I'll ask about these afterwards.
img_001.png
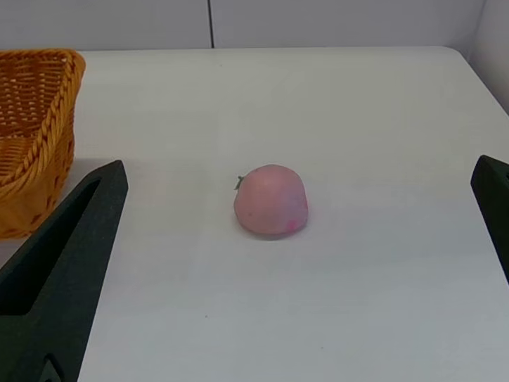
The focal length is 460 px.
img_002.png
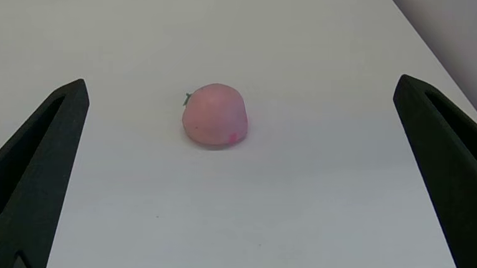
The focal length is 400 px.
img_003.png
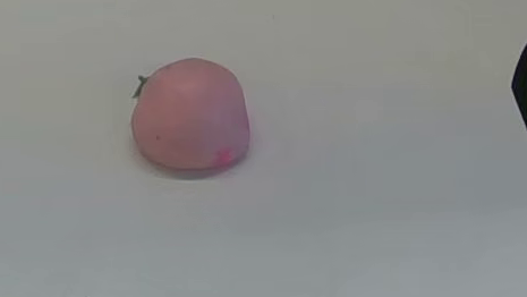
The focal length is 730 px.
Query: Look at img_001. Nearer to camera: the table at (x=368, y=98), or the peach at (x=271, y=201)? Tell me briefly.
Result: That's the peach.
